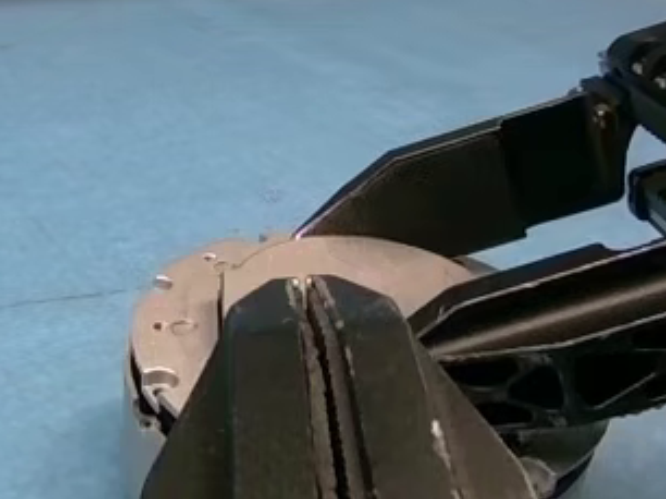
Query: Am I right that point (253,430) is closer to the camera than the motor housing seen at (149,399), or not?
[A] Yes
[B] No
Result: [A]
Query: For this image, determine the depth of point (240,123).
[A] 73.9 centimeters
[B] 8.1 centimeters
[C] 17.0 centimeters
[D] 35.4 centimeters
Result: [D]
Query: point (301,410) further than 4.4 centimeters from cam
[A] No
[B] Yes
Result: [B]
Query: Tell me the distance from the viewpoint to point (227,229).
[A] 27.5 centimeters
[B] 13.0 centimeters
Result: [A]
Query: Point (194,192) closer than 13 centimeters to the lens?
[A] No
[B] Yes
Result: [A]
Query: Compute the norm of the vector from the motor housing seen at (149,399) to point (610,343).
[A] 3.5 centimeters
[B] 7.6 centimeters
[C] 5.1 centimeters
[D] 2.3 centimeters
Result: [B]
